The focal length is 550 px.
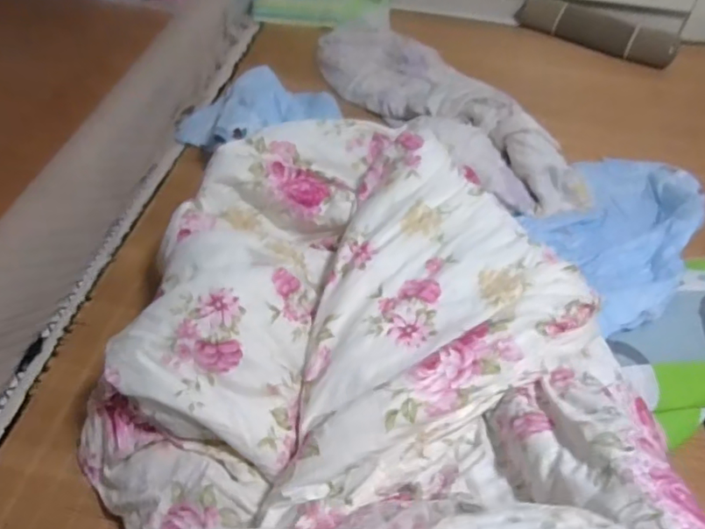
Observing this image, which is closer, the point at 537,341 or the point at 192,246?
the point at 537,341

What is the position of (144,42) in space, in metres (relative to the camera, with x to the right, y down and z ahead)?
(-0.438, -0.467, 1.177)

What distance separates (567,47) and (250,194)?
125.2 centimetres

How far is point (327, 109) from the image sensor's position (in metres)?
1.43

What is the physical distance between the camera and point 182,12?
1290mm

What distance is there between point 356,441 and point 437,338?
8.15 inches

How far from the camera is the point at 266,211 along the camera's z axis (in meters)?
1.03

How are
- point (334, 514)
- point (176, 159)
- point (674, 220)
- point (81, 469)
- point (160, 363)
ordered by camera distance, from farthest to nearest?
point (176, 159)
point (674, 220)
point (81, 469)
point (160, 363)
point (334, 514)

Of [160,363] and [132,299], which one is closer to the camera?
[160,363]

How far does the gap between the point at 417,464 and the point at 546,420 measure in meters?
0.16

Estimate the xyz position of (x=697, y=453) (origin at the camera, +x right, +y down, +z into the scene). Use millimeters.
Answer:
(589, 323, 917)

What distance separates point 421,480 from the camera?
666 mm

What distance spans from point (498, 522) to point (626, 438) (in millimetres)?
217

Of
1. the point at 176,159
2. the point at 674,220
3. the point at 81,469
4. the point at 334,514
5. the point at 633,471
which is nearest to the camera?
the point at 633,471

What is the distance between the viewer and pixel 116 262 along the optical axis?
1.13 metres

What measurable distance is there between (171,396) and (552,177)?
0.93 m

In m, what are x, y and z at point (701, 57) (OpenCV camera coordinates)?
(1.000, -0.593, 1.585)

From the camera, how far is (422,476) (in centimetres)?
67.1

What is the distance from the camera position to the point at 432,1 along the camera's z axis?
1.88 metres

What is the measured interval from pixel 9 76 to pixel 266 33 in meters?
0.78

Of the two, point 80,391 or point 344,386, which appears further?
point 80,391

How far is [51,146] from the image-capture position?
1.00m

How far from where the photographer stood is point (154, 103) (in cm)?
124.7
